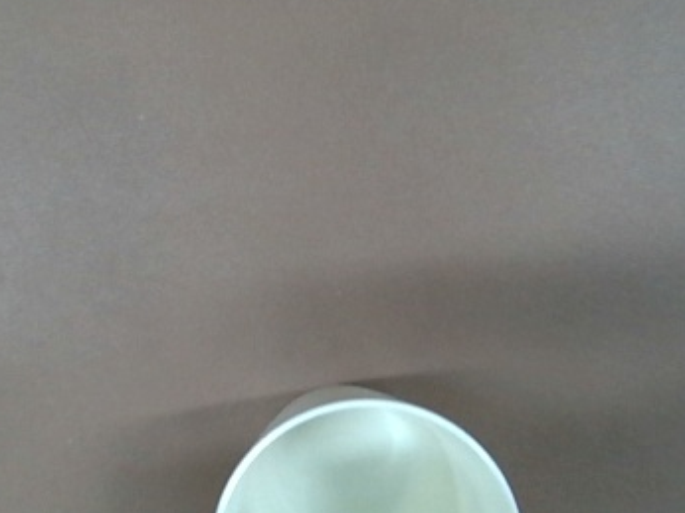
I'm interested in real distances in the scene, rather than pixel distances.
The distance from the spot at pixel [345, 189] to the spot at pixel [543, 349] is 0.089 m.
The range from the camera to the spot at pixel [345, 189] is 0.267 m.
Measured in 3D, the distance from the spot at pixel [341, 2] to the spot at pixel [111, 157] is 0.095 m.
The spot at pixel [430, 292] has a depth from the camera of 0.269 m.
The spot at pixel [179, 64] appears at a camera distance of 0.263 m.
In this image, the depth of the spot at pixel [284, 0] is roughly 0.266 m.
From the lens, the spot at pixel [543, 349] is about 0.273 m away.
